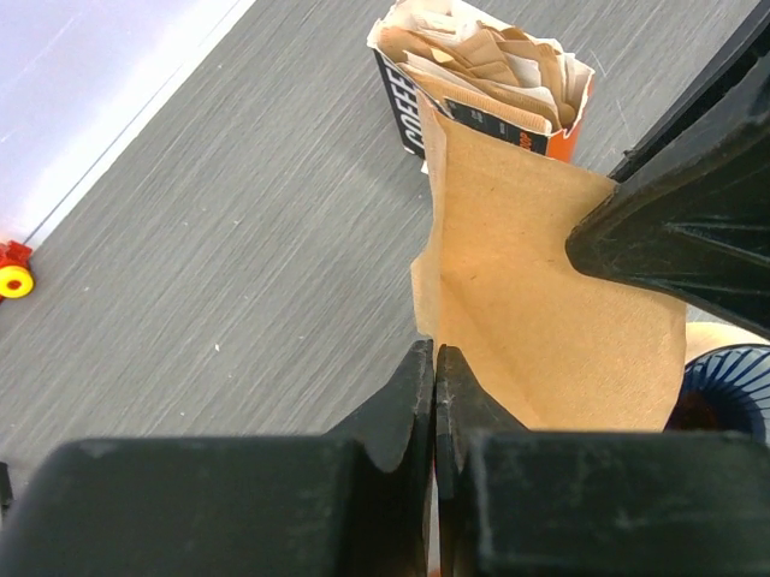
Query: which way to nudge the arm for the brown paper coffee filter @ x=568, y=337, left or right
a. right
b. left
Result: a
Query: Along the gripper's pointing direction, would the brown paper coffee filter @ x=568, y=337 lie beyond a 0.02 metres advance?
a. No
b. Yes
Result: a
